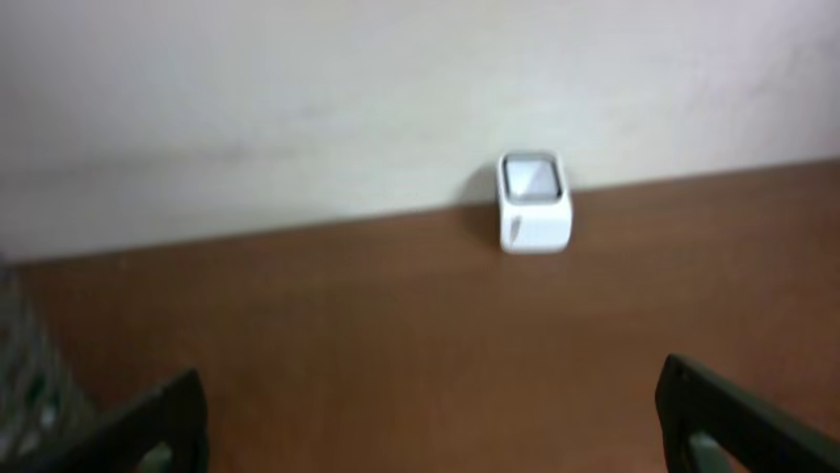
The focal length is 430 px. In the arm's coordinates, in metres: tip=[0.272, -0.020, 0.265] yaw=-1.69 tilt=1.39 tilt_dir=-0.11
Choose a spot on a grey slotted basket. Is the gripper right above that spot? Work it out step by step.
Grey slotted basket: pixel (45, 406)
Spot straight below the gripper: below the picture
Error right in the picture ≈ -0.275 m
Error up in the picture ≈ 0.113 m
Picture right, in the arm's axes = (cos(yaw), sin(yaw)) = (cos(-1.69), sin(-1.69)) = (-0.119, -0.993)
Picture up, in the arm's axes = (-sin(yaw), cos(yaw)) = (0.993, -0.119)
Move = error right × picture right + error up × picture up = -0.275 × (-0.119, -0.993) + 0.113 × (0.993, -0.119) = (0.145, 0.260) m
Goal = tip + move = (0.272, -0.020) + (0.145, 0.260) = (0.417, 0.240) m
Distance to move = √(0.145² + 0.260²) = 0.298 m
Lined up (within 0.02 m)? 0.298 ≥ 0.02, so no
